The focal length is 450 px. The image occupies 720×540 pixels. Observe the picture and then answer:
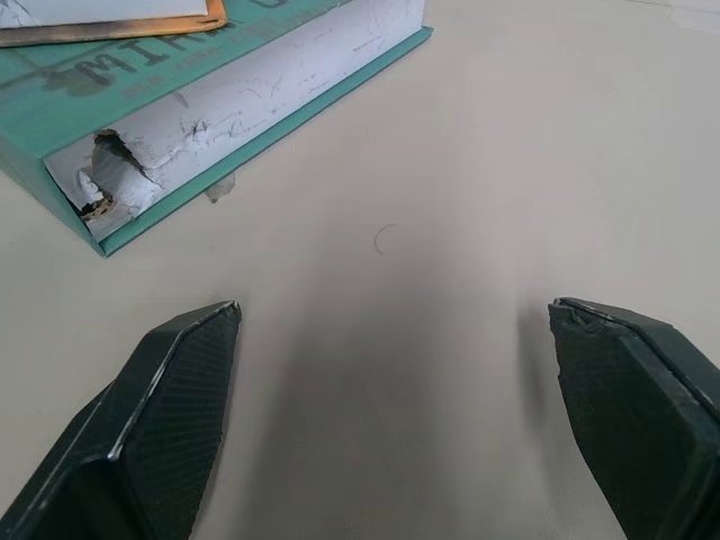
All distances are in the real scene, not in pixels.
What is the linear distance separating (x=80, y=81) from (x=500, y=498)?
0.144 m

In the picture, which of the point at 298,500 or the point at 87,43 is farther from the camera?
the point at 87,43

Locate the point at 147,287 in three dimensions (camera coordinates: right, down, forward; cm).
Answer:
(-5.4, 0.5, 11.5)

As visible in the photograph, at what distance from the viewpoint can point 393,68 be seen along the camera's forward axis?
0.189 metres

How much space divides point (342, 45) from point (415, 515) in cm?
15.4

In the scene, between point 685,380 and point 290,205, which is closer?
point 685,380

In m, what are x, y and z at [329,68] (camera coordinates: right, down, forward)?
(-0.009, -0.075, 0.164)

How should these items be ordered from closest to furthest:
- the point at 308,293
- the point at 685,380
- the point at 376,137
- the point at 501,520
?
the point at 685,380
the point at 501,520
the point at 308,293
the point at 376,137

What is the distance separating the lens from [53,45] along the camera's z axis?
5.17 inches

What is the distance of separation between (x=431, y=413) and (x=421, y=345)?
16 mm

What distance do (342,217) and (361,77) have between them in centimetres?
8.0

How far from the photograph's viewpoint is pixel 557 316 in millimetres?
90

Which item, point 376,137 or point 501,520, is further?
point 376,137

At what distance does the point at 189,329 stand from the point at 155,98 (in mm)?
69

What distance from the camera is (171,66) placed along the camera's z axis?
12.4cm

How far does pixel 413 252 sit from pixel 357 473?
60mm

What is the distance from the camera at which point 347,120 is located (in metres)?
0.162

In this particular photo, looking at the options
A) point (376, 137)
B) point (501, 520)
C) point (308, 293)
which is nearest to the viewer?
point (501, 520)

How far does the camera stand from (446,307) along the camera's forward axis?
11.3cm

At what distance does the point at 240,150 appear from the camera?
0.147m

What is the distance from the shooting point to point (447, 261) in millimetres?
122

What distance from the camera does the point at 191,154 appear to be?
13.4 centimetres

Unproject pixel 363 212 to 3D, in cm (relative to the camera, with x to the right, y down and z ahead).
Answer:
(0.3, -1.7, 13.3)
